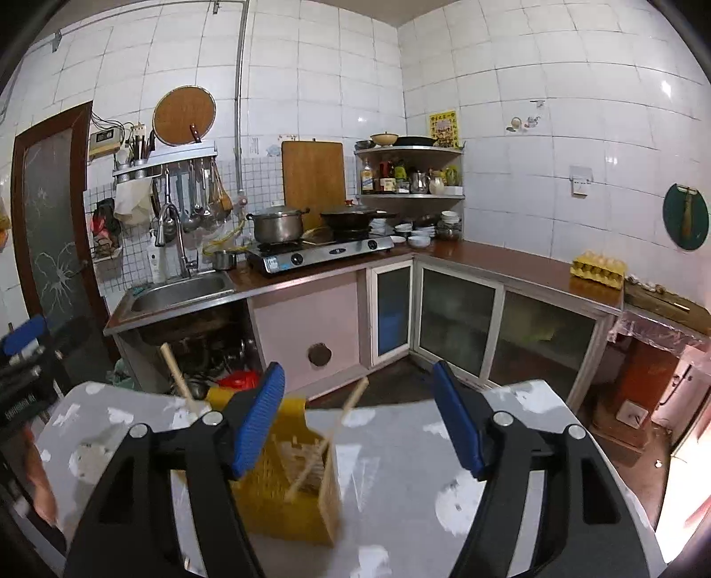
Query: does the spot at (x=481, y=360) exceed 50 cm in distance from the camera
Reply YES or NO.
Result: YES.
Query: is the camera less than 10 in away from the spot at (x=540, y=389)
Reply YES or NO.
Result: NO.
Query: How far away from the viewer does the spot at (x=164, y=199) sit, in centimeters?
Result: Approx. 110.4 cm.
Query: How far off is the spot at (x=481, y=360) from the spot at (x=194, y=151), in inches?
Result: Approx. 72.9 in.
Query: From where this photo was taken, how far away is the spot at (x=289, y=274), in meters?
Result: Approx. 1.155 m.
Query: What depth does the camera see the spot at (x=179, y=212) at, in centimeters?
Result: Approx. 115.4 cm.
